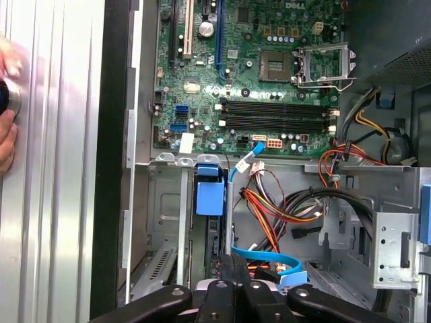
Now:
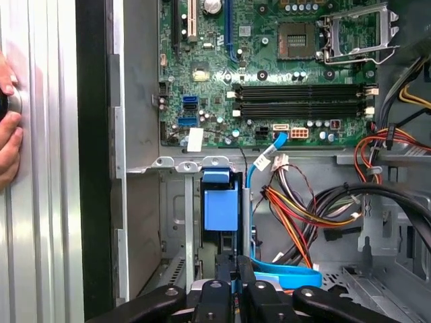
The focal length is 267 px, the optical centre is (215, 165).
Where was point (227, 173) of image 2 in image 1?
[216, 168]
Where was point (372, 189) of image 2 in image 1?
[331, 192]
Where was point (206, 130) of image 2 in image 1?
[195, 136]
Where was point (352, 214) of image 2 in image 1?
[315, 213]
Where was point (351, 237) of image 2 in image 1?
[313, 235]
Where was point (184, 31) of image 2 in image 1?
[180, 49]
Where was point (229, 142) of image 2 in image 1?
[214, 148]
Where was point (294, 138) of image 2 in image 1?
[270, 148]
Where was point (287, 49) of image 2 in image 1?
[267, 72]
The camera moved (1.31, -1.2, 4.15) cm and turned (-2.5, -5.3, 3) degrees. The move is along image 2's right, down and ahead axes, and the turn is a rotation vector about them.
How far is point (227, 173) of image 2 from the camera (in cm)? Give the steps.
In image 1: (216, 168)
Lens distortion: small
Without the rotation = (216, 168) rotated by (2.5, 5.3, -3) degrees = (241, 156)
Shift in y = 156 - 173 = -17 px
Pixels from centre = 156 - 165 = -9 px
Depth = (focal length * move down - pixels from centre * move ahead) / shift = (267 * (-1.2) - (-9) * 4.15) / (-17) = (-320.4 - (-37.35)) / (-17) = -283.05 / (-17) = 16.7 cm
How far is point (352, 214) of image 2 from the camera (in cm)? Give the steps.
In image 1: (315, 213)
Lens distortion: small
Without the rotation = (315, 213) rotated by (2.5, 5.3, -3) degrees = (346, 197)
Shift in y = 197 - 214 = -17 px
Pixels from centre = 197 - 165 = 32 px
Depth = (focal length * move down - pixels from centre * move ahead) / shift = (267 * (-1.2) - 32 * 4.15) / (-17) = (-320.4 - 132.8) / (-17) = -453.2 / (-17) = 26.7 cm
